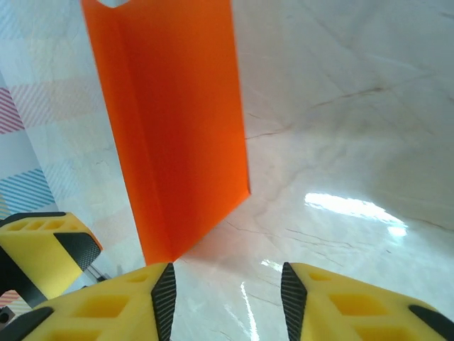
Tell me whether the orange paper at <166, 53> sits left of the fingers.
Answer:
Yes.
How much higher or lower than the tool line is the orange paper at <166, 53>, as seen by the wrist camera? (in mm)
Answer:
Up by 63 mm.
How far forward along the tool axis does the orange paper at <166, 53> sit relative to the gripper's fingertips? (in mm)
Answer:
95 mm.
